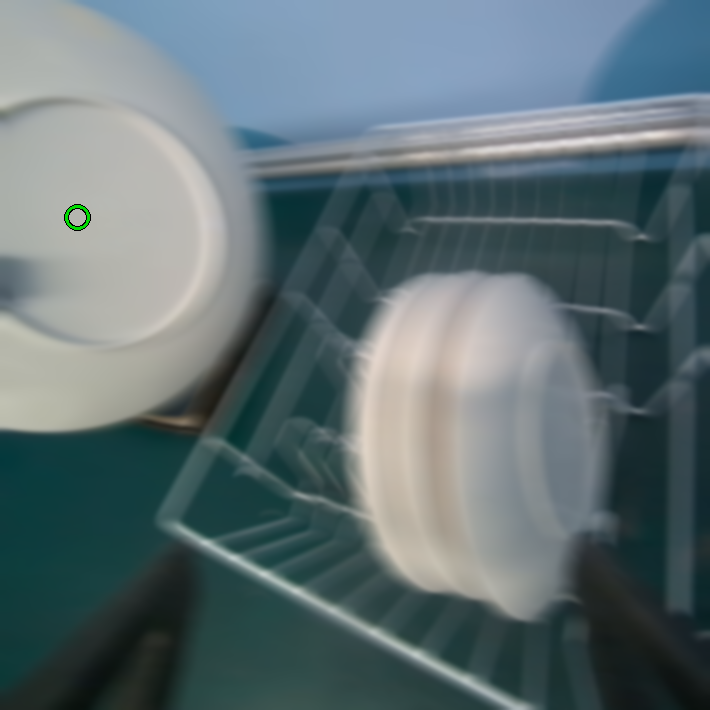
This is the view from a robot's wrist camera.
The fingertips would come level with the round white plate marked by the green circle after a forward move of 13.0 cm.
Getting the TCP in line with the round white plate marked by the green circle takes 13.8 cm to the left and 4.5 cm up.
